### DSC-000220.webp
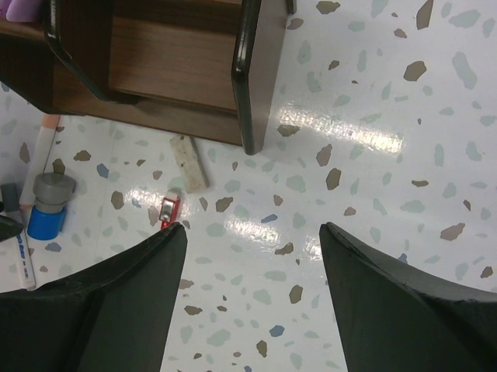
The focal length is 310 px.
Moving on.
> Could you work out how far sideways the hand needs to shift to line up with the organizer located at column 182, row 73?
4.5 centimeters left
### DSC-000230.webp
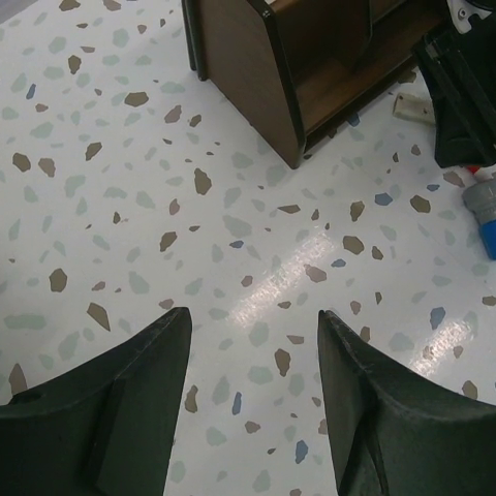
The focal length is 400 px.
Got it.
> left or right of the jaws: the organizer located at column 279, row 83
Right
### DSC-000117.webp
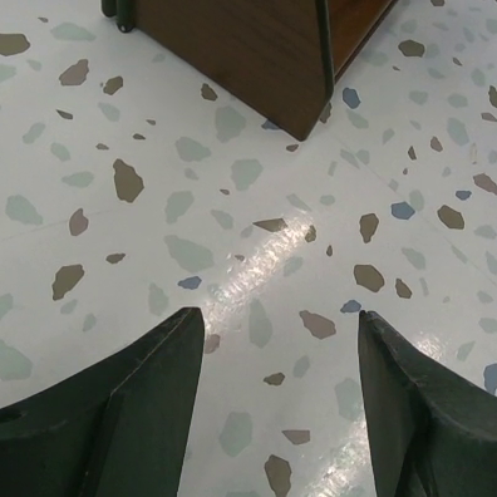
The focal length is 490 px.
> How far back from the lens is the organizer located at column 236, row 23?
24.1 centimeters
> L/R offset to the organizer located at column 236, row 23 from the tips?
2.5 centimeters left
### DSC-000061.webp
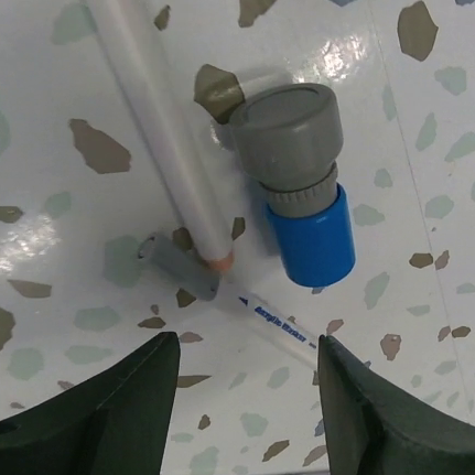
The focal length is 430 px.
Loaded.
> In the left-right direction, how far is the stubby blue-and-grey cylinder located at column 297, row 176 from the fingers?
1.6 centimeters right
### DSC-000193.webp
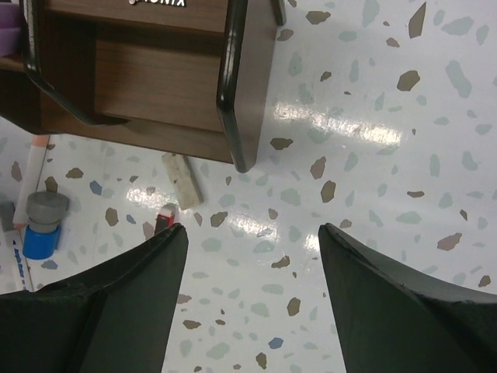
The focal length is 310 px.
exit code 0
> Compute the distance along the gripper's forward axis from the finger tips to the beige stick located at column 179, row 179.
10.5 centimeters
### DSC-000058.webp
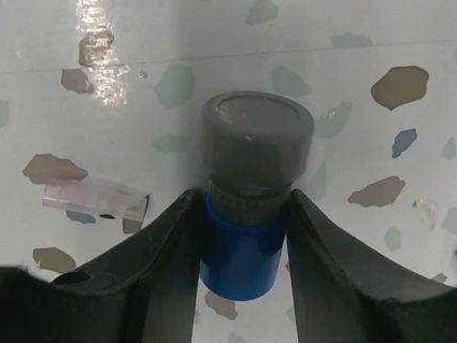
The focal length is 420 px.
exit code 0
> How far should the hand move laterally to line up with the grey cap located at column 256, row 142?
0.4 centimeters right
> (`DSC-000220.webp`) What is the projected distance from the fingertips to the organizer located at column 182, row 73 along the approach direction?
10.1 centimeters
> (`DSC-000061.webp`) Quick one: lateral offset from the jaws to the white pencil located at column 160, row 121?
2.5 centimeters left
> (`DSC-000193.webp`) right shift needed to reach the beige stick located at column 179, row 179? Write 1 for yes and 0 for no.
0
